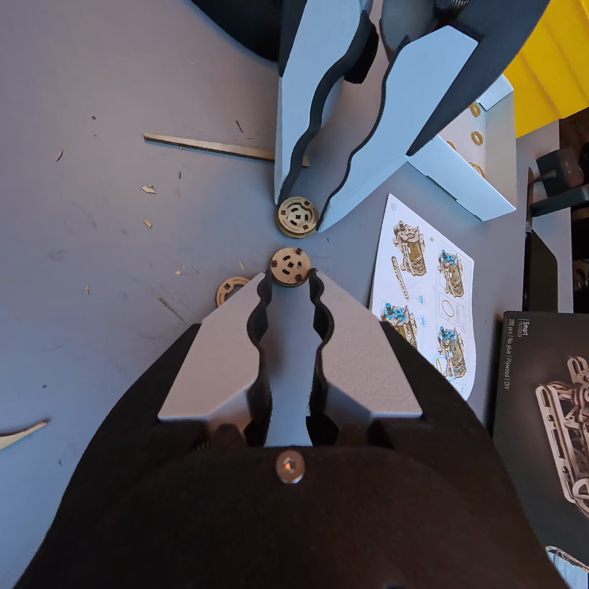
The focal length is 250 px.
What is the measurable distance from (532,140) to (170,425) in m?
0.66

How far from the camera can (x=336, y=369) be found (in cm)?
7.6

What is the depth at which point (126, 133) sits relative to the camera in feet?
0.42

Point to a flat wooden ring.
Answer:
[230, 288]

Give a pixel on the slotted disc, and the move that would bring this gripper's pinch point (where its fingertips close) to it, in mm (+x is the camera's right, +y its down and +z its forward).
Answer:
(290, 266), offset (-1, -4, 1)

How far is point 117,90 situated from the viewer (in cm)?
12.9

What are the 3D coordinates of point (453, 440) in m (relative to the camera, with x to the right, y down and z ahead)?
(0.037, 0.034, 0.058)

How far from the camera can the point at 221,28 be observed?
0.16m

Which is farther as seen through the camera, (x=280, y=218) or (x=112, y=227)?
(x=280, y=218)

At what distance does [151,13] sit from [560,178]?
0.59 metres

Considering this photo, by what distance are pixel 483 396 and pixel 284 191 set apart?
28.0 centimetres

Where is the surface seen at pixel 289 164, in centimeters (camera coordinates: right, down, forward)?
(-0.3, -7.3, 13.8)

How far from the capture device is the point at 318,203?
184 mm

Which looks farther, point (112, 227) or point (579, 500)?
point (579, 500)

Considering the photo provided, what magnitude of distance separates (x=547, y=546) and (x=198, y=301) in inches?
12.17

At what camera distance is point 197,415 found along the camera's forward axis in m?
0.06

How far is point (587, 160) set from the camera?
178.0 centimetres

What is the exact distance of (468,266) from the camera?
0.895 ft

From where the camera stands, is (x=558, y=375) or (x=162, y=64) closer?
(x=162, y=64)
